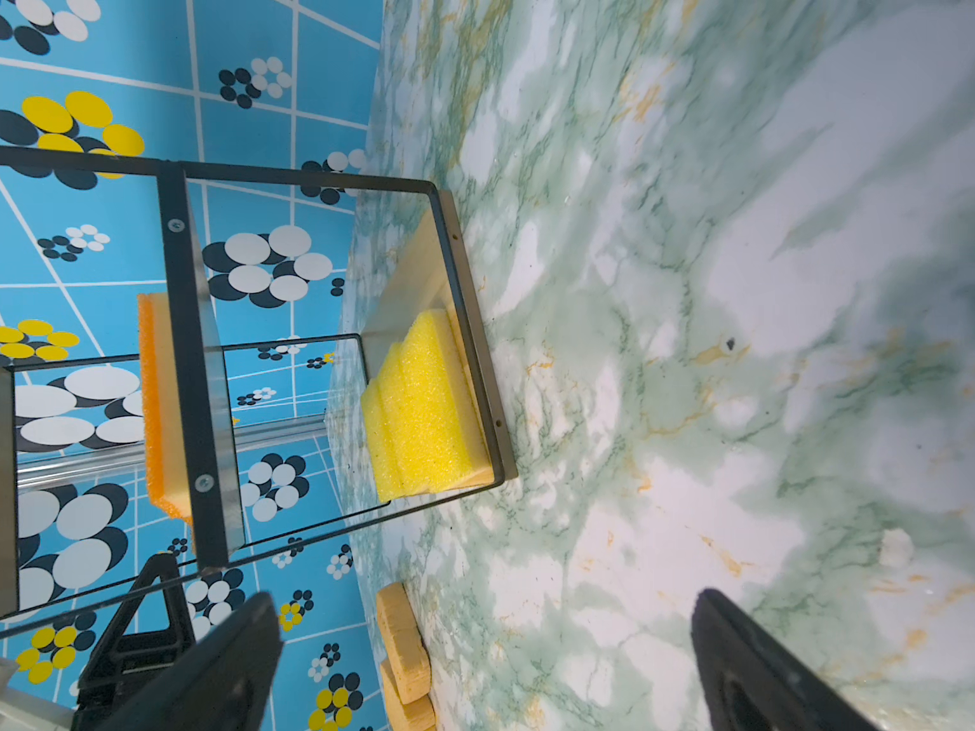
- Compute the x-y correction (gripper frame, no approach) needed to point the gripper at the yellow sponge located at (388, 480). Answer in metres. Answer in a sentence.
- To center the yellow sponge located at (388, 480) on the tool axis, the gripper moves 0.091 m to the left and 0.193 m down.
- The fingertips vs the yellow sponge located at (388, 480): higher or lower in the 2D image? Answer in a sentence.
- In the 2D image, the fingertips appear lower than the yellow sponge located at (388, 480).
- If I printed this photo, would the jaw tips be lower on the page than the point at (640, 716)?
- No.
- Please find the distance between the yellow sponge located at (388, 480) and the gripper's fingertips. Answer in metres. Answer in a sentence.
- The Euclidean distance from the gripper fingertips to the yellow sponge located at (388, 480) is 0.344 m.
